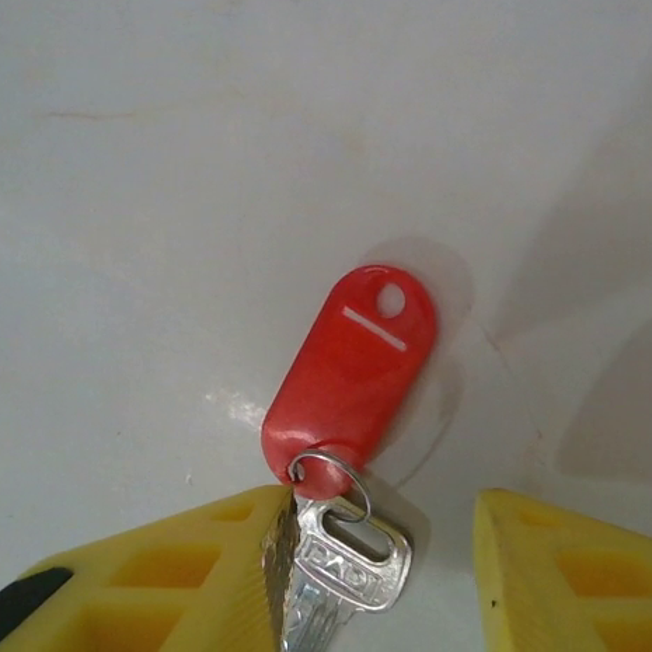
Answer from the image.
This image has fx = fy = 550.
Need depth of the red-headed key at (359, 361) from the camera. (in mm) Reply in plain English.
The depth of the red-headed key at (359, 361) is 104 millimetres.

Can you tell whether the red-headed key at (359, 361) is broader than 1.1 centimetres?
Yes.

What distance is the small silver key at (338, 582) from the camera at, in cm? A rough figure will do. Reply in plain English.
Measured from the camera, the small silver key at (338, 582) is 11 centimetres away.

